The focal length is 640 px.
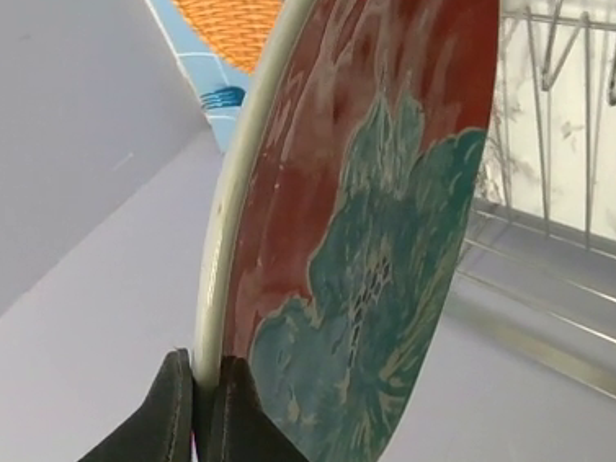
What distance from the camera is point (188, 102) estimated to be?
0.780m

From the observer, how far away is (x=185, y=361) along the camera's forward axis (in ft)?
0.425

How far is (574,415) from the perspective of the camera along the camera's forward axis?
17.25 inches

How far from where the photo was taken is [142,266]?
659 millimetres

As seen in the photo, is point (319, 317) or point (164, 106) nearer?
point (319, 317)

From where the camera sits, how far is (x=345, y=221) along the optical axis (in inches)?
6.90

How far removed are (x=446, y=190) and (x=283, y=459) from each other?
15.8 centimetres

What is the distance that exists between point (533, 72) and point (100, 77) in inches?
17.92

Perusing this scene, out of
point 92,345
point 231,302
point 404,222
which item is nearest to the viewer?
point 231,302

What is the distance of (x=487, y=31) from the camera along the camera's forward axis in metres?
0.215

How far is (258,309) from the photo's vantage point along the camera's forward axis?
14.6 cm

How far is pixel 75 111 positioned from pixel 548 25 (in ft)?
1.572

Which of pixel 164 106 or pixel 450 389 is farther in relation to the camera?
pixel 164 106

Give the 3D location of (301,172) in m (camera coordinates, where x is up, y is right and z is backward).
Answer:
(0.013, -0.002, -0.150)

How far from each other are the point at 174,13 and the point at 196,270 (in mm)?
255

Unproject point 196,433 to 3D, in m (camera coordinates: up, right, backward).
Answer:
(-0.032, -0.018, -0.098)

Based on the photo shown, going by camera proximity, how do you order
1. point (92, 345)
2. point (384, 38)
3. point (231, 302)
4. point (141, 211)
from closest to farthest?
point (231, 302) → point (384, 38) → point (92, 345) → point (141, 211)

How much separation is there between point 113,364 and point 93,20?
354 mm

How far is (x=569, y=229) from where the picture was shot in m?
0.484

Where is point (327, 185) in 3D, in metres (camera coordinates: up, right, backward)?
(0.011, 0.005, -0.163)

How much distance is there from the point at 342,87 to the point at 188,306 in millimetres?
475

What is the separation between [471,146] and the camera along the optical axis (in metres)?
0.231

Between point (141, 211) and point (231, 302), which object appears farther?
point (141, 211)
